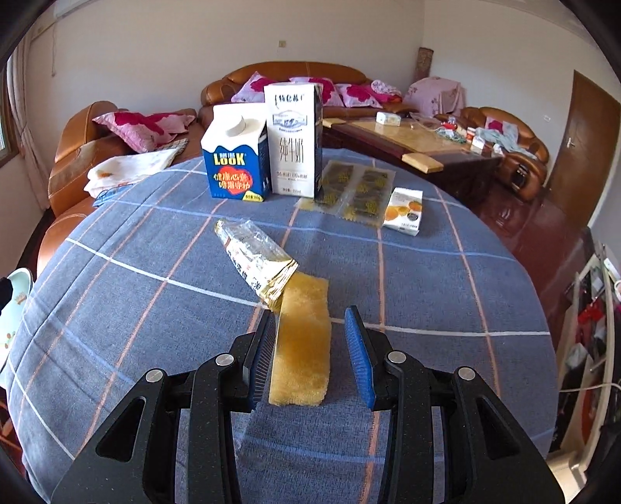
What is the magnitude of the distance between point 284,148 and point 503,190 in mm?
2841

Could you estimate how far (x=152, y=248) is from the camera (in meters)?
0.210

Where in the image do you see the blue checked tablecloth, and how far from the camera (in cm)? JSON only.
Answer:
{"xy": [155, 310], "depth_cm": 16.1}

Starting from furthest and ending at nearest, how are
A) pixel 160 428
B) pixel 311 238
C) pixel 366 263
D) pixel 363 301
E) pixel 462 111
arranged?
1. pixel 462 111
2. pixel 311 238
3. pixel 366 263
4. pixel 363 301
5. pixel 160 428

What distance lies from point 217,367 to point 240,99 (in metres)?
2.195

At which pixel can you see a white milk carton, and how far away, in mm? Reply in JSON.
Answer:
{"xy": [295, 140], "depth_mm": 234}

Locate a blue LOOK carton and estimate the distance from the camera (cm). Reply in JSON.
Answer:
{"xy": [237, 159], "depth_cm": 24.2}

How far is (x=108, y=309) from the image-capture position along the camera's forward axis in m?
0.154

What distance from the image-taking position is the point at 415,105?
2751 millimetres

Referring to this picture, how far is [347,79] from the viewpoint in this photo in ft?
7.174

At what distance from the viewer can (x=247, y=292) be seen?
18.0 centimetres

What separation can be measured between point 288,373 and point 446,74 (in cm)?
451.8

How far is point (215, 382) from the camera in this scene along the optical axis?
65 millimetres

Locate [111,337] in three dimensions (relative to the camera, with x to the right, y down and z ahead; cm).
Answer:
(-15.9, 6.7, 13.7)

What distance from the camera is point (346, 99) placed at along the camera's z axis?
2.044 metres

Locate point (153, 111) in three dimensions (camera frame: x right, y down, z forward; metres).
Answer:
(-1.560, -1.454, 1.734)

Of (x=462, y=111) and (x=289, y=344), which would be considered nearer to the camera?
(x=289, y=344)

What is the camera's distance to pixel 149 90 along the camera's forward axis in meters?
1.559

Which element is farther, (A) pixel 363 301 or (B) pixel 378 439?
(A) pixel 363 301

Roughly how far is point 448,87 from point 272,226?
389.1 centimetres

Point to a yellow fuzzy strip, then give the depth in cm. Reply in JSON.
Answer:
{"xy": [303, 345], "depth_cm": 12.1}

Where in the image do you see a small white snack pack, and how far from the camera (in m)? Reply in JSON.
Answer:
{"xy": [404, 211], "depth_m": 0.229}
